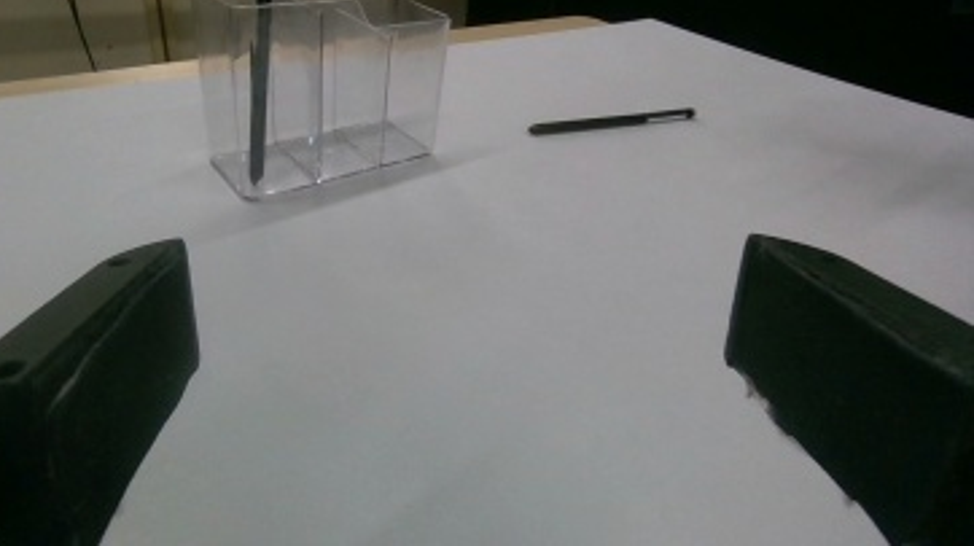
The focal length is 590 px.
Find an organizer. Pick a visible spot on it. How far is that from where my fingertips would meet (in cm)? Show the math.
Where the fingertips would meet: pixel (454, 261), depth ≈ 11.4 cm
Organizer: pixel (351, 82), depth ≈ 30.3 cm
Ahead = object depth - fingertip depth = 30.3 - 11.4 = 18.9 cm
Right of the fingertips ≈ -3.8 cm
Down from the fingertips ≈ -8.1 cm
Distance = √(ahead² + right² + down²) = √(18.9² + (-3.8)² + (-8.1)²) = 20.9 cm
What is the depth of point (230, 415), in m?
0.199
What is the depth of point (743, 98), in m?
0.506
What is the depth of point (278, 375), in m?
0.215
